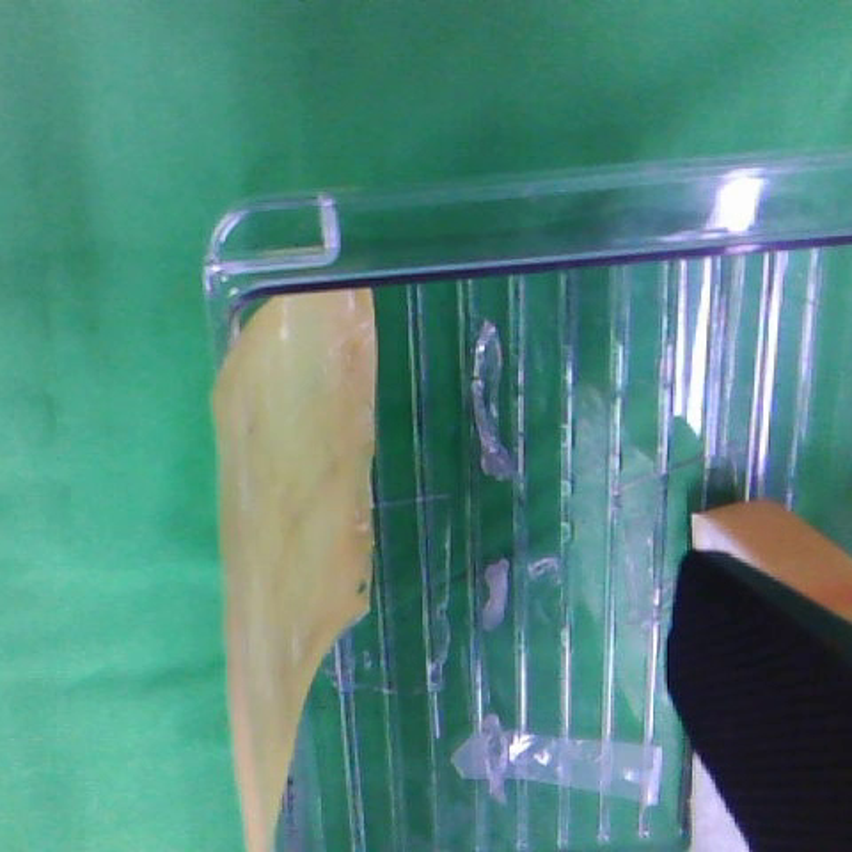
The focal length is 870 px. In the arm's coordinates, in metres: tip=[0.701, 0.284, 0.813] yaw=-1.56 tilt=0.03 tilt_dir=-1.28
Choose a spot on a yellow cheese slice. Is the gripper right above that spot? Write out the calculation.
Yellow cheese slice: at (293, 400)
Going straight down, the gripper lands at: (311, 464)
Gap right in the picture ≈ -0.003 m
Gap up in the picture ≈ 0.012 m
Picture right, in the arm's axes = (cos(yaw), sin(yaw)) = (cos(-1.56), sin(-1.56)) = (0.011, -1.000)
Picture up, in the arm's axes = (-sin(yaw), cos(yaw)) = (1.000, 0.011)
Move = gap right × picture right + gap up × picture up = -0.003 × (0.011, -1.000) + 0.012 × (1.000, 0.011) = (0.012, 0.003) m
Goal = tip + move = (0.701, 0.284) + (0.012, 0.003) = (0.713, 0.287) m
Distance to move = √(0.012² + 0.003²) = 0.012 m
Lined up (within 0.02 m)? 0.012 < 0.02, so yes
